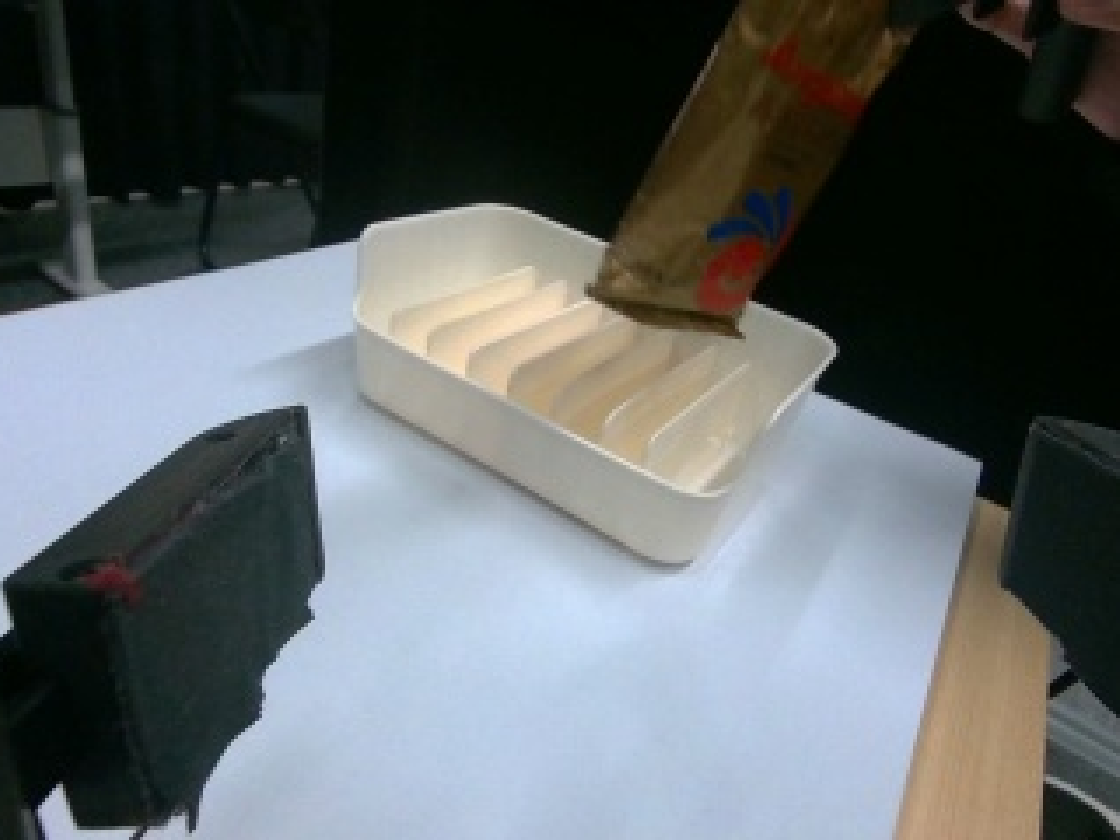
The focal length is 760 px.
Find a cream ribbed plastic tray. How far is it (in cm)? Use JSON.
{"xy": [624, 414], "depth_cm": 35.4}
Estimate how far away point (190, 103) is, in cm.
209.3
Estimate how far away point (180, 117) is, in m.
2.089
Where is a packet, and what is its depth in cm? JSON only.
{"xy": [806, 57], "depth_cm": 26.8}
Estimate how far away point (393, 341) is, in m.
0.377
